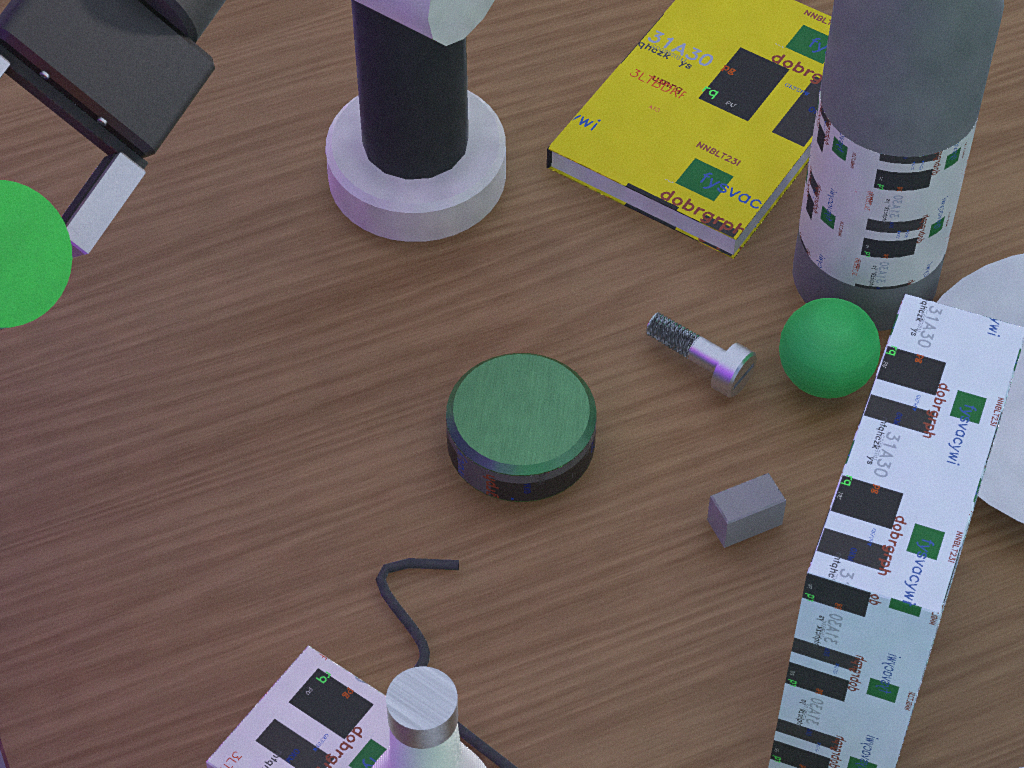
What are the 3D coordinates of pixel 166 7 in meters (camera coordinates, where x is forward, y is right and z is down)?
(1.076, -0.162, -0.177)

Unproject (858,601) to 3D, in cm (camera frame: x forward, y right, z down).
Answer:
(102.4, 15.5, 9.7)

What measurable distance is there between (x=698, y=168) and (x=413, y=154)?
180 millimetres

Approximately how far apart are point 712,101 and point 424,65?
22.5cm

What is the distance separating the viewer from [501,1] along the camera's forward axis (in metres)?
1.529

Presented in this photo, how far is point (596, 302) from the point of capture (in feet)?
4.521

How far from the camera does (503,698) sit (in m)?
1.219

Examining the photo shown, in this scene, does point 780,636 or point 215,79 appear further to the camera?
point 215,79

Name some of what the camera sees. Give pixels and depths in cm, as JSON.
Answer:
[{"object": "ball", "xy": [829, 348], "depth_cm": 129.3}, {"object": "bolt", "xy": [706, 354], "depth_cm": 132.8}]

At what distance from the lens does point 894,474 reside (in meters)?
1.052

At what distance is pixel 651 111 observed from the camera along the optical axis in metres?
1.445

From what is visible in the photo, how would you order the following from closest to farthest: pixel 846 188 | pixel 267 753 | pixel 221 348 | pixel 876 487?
1. pixel 876 487
2. pixel 267 753
3. pixel 846 188
4. pixel 221 348

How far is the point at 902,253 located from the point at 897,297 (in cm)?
4.2

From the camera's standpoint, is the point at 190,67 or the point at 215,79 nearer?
the point at 190,67

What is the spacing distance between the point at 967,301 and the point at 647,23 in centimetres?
30.8

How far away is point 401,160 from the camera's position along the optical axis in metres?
1.377

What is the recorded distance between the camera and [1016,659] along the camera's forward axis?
1.233 m

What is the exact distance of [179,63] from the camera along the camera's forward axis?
108.7 centimetres
